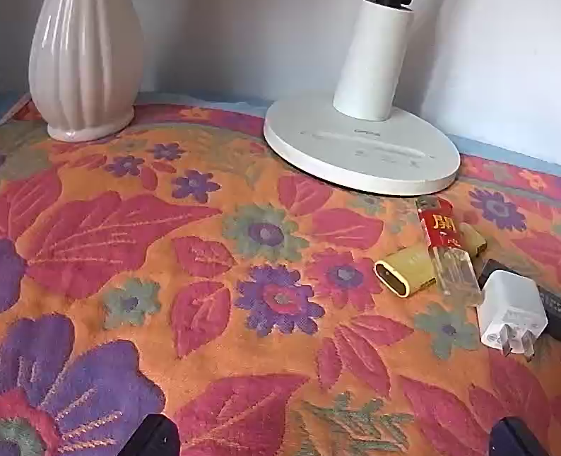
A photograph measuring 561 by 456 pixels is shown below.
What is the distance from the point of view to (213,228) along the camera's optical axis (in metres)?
0.229

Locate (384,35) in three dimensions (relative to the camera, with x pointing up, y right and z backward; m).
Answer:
(0.152, 0.075, -0.308)

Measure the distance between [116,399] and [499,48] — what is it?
44.6cm

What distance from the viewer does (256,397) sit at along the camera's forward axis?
0.150 meters

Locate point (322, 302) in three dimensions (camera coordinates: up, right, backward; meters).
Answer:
(-0.034, 0.019, -0.195)

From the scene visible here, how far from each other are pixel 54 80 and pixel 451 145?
12.26 inches

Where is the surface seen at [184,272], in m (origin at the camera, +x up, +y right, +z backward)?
(-0.020, -0.045, -0.199)

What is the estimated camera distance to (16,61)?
410 millimetres

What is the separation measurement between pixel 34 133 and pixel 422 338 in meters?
0.318

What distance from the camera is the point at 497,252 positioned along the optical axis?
250 mm

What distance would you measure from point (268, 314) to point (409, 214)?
0.424 feet

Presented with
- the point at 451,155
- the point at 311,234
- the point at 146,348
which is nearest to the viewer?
the point at 146,348

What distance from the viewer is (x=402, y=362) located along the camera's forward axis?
0.559ft

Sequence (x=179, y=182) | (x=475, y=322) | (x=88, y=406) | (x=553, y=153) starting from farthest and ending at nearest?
(x=553, y=153) → (x=179, y=182) → (x=475, y=322) → (x=88, y=406)

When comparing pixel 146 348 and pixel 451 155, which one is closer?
pixel 146 348

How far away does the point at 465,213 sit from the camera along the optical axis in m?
0.280

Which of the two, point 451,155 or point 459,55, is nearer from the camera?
point 451,155

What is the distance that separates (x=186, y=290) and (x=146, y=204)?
0.072m

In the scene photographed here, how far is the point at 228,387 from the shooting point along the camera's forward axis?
152 mm

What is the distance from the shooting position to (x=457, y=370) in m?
0.169

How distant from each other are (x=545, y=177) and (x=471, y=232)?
0.609 ft

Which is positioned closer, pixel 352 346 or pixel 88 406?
pixel 88 406

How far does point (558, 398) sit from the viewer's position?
0.159 metres
